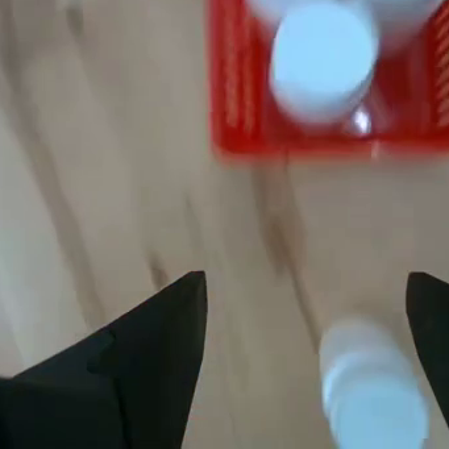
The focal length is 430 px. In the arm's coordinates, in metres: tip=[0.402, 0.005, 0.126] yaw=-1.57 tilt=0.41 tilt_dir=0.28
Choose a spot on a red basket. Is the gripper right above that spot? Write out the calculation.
Red basket: at (445, 78)
Where the gripper would land: (316, 261)
Error right in the picture ≈ 0.060 m
Error up in the picture ≈ 0.087 m
Picture right, in the arm's axes = (cos(yaw), sin(yaw)) = (cos(-1.57), sin(-1.57)) = (0.001, -1.000)
Picture up, in the arm's axes = (-sin(yaw), cos(yaw)) = (1.000, 0.001)
Move = error right * picture right + error up * picture up = 0.060 * (0.001, -1.000) + 0.087 * (1.000, 0.001) = (0.087, -0.060) m
Target = tip + move = (0.402, 0.005) + (0.087, -0.060) = (0.489, -0.055) m
Length of the move = sqrt(0.087^2 + (-0.060)^2) = 0.106 m
Lined up (within 0.02 m)? 0.106 >= 0.02, so no
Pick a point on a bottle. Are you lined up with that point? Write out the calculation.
Bottle: at (373, 400)
Where the gripper would land: (316, 261)
Error right in the picture ≈ 0.021 m
Error up in the picture ≈ -0.046 m
Picture right, in the arm's axes = (cos(yaw), sin(yaw)) = (cos(-1.57), sin(-1.57)) = (0.001, -1.000)
Picture up, in the arm's axes = (-sin(yaw), cos(yaw)) = (1.000, 0.001)
Move = error right * picture right + error up * picture up = 0.021 * (0.001, -1.000) + (-0.046) * (1.000, 0.001) = (-0.046, -0.021) m
Target = tip + move = (0.402, 0.005) + (-0.046, -0.021) = (0.356, -0.016) m
Length of the move = sqrt((-0.046)^2 + (-0.021)^2) = 0.051 m
Lined up (within 0.02 m)? 0.051 >= 0.02, so no
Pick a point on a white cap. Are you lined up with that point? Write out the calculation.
White cap: at (325, 46)
Where the gripper would land: (316, 261)
Error right in the picture ≈ 0.005 m
Error up in the picture ≈ 0.080 m
Picture right, in the arm's axes = (cos(yaw), sin(yaw)) = (cos(-1.57), sin(-1.57)) = (0.001, -1.000)
Picture up, in the arm's axes = (-sin(yaw), cos(yaw)) = (1.000, 0.001)
Move = error right * picture right + error up * picture up = 0.005 * (0.001, -1.000) + 0.080 * (1.000, 0.001) = (0.080, -0.005) m
Target = tip + move = (0.402, 0.005) + (0.080, -0.005) = (0.482, 0.000) m
Length of the move = sqrt(0.080^2 + (-0.005)^2) = 0.080 m
Lined up (within 0.02 m)? 0.080 >= 0.02, so no
